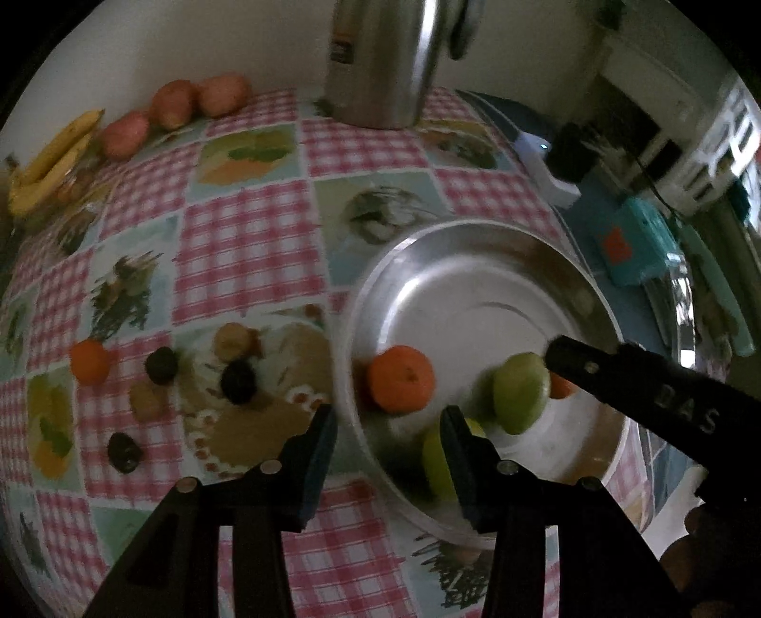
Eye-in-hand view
To increase the gap between the green apple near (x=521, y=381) and the steel kettle by moving only the green apple, do I sweep it left or right in the image?
Answer:
right
Does a tool sliding straight from the steel kettle to the green apple move toward the image's left edge?
Answer:
no
If you spun the picture half a turn, which of the steel kettle or the orange near (x=400, y=376) would sit higher in the frame?
Answer:
the orange
